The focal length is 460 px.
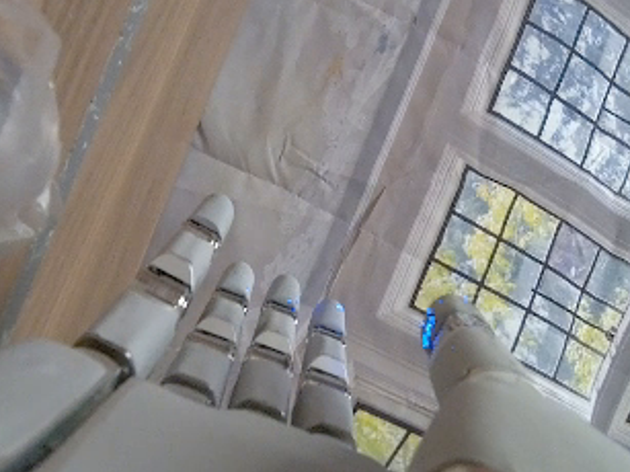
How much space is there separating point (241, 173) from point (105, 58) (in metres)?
0.280

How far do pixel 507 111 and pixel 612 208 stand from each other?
6.91 inches

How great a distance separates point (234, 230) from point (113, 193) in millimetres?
197

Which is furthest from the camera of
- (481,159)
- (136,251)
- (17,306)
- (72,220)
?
(481,159)

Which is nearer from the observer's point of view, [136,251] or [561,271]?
[136,251]

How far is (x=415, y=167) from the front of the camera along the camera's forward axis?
1.766 ft

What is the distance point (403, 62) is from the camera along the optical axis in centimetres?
55.5

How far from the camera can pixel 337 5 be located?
0.554 m

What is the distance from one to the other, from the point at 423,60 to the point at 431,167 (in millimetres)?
113

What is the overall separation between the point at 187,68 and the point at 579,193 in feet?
1.553

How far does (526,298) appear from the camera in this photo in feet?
1.801

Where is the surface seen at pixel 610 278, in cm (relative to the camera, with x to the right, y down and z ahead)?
(36.3, 5.2, 58.6)

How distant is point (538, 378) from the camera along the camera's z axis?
54.1cm

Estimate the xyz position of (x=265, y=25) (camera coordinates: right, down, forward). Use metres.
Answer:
(-0.057, -0.210, 0.535)

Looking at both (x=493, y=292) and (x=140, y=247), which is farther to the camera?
(x=493, y=292)

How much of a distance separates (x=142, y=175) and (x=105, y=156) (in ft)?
0.284

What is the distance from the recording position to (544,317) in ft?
1.815

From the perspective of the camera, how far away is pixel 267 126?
0.519 metres

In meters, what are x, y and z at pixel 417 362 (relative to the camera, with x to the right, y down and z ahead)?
(0.115, 0.134, 0.511)

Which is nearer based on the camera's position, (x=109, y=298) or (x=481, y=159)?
(x=109, y=298)

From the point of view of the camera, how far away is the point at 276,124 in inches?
20.49

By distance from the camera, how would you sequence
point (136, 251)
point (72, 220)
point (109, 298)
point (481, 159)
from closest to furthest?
point (72, 220) < point (109, 298) < point (136, 251) < point (481, 159)

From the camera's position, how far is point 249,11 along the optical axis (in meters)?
0.534
